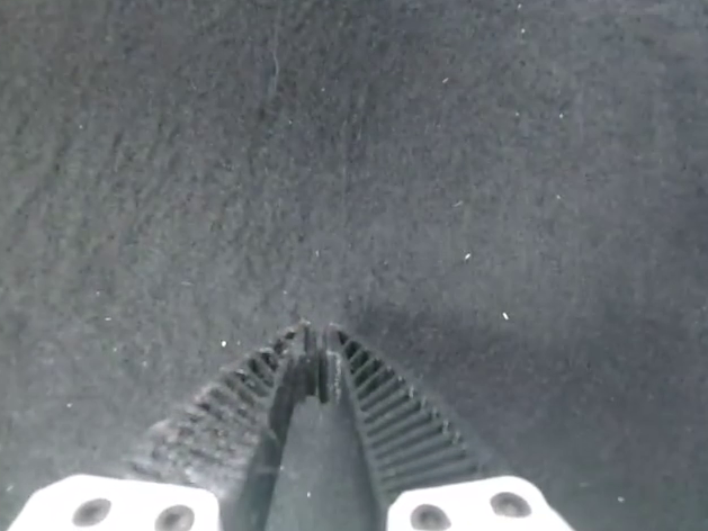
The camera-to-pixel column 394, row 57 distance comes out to 15.3 centimetres.
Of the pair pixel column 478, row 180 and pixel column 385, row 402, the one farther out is pixel column 478, row 180.
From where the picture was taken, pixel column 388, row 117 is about 15.5 centimetres away.
